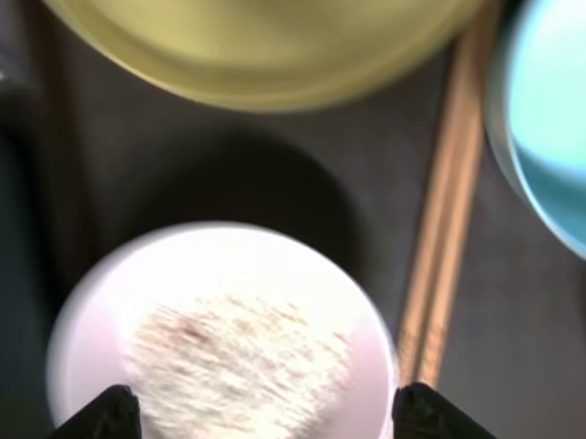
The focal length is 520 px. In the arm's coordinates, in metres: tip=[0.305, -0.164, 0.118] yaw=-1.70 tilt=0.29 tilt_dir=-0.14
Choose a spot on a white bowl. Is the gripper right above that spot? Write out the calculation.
White bowl: pixel (196, 253)
Going straight down, the gripper lands at: (259, 266)
Offset right in the picture ≈ -0.024 m
Offset up in the picture ≈ 0.006 m
Picture right, in the arm's axes = (cos(yaw), sin(yaw)) = (cos(-1.70), sin(-1.70)) = (-0.129, -0.992)
Picture up, in the arm's axes = (-sin(yaw), cos(yaw)) = (0.992, -0.129)
Move = offset right × picture right + offset up × picture up = -0.024 × (-0.129, -0.992) + 0.006 × (0.992, -0.129) = (0.009, 0.023) m
Goal = tip + move = (0.305, -0.164) + (0.009, 0.023) = (0.314, -0.141) m
Distance to move = √(0.009² + 0.023²) = 0.025 m
Lined up (within 0.02 m)? 0.025 ≥ 0.02, so no
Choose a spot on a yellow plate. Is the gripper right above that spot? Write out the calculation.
Yellow plate: pixel (263, 26)
Going straight down, the gripper lands at: (259, 266)
Offset right in the picture ≈ 0.002 m
Offset up in the picture ≈ 0.093 m
Picture right, in the arm's axes = (cos(yaw), sin(yaw)) = (cos(-1.70), sin(-1.70)) = (-0.129, -0.992)
Picture up, in the arm's axes = (-sin(yaw), cos(yaw)) = (0.992, -0.129)
Move = offset right × picture right + offset up × picture up = 0.002 × (-0.129, -0.992) + 0.093 × (0.992, -0.129) = (0.092, -0.014) m
Goal = tip + move = (0.305, -0.164) + (0.092, -0.014) = (0.397, -0.178) m
Distance to move = √(0.092² + (-0.014)²) = 0.093 m
Lined up (within 0.02 m)? 0.093 ≥ 0.02, so no
